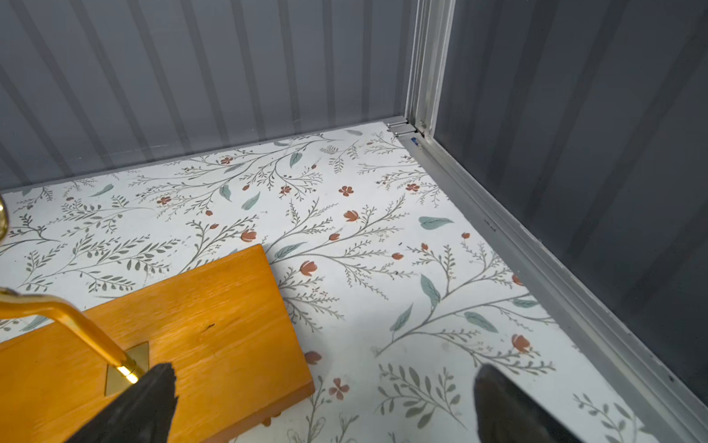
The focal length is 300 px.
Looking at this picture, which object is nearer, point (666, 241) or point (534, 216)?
point (666, 241)

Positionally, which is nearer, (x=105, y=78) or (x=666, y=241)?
(x=666, y=241)

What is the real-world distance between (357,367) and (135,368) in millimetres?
144

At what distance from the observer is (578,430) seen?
19.1cm

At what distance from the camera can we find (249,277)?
0.234 meters

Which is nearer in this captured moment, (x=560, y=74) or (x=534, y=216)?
(x=560, y=74)

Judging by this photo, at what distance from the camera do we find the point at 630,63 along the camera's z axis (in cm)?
23.3

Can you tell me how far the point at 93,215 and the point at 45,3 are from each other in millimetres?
221

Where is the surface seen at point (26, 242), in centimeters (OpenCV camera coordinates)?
(-34.6, 2.1, 28.6)

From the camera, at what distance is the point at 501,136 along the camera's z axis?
1.199 feet

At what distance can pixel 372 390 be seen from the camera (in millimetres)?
201

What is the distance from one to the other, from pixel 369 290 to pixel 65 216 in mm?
351

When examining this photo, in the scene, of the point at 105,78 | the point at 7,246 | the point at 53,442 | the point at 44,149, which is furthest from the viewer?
the point at 44,149

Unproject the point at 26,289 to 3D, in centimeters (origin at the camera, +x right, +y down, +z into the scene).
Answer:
(-29.7, 5.8, 24.7)

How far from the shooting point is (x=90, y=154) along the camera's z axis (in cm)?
39.1

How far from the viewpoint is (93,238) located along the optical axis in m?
0.291

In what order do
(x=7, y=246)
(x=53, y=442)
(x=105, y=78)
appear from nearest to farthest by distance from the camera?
(x=53, y=442) < (x=7, y=246) < (x=105, y=78)

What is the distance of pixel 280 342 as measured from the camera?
199 mm

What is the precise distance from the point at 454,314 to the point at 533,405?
165 mm

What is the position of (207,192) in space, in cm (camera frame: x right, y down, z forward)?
(-17.6, -3.2, 34.3)

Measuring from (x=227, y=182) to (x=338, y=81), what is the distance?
219mm

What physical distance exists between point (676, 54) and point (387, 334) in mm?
252

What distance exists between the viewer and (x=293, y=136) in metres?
0.475
